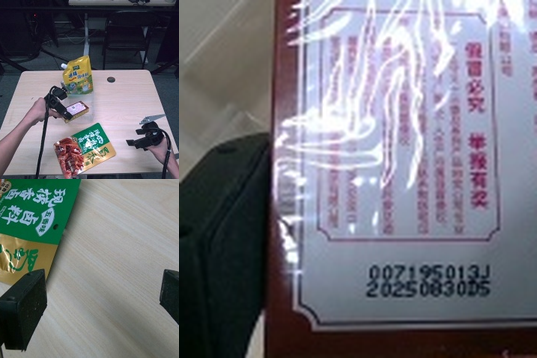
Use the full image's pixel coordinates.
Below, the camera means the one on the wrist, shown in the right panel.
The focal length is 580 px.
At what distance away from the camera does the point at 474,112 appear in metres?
0.09

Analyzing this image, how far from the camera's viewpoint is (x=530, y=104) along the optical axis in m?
0.09

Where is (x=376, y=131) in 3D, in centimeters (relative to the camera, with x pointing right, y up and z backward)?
(0.3, 0.7, -8.6)

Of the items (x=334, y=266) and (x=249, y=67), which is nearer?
(x=334, y=266)

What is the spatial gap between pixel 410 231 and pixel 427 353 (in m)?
0.02

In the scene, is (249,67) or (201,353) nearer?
(201,353)

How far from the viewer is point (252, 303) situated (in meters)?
0.08

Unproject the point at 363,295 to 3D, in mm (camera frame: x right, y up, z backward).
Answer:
(1, -16, -81)

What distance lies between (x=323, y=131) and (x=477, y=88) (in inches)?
0.97

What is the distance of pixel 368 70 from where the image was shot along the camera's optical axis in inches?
3.48

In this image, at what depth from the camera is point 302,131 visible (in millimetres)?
86

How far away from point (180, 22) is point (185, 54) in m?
0.01

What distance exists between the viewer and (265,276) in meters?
0.09

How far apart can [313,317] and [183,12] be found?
0.502ft

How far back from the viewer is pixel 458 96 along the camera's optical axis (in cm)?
8.8

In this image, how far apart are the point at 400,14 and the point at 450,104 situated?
0.65 inches

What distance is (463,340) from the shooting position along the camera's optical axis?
0.262 feet

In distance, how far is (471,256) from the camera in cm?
8.2

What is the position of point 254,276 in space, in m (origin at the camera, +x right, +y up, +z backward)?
(-0.014, -0.014, -0.083)

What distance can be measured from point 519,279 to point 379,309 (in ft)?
0.07

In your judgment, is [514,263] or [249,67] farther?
[249,67]
